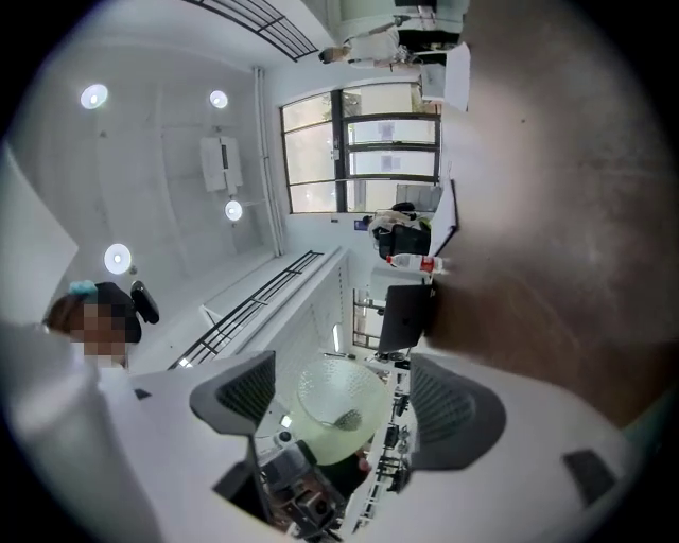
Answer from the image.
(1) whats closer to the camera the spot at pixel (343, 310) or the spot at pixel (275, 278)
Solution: The spot at pixel (275, 278).
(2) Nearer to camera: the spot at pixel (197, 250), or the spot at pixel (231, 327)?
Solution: The spot at pixel (231, 327).
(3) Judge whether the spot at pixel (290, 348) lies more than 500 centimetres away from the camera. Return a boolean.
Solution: False
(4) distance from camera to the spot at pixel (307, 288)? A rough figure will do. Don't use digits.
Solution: Two hundred ninety-seven centimetres.
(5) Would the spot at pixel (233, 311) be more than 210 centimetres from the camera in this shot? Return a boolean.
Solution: True
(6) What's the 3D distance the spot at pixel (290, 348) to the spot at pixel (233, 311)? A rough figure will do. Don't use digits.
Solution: One hundred thirty-five centimetres.
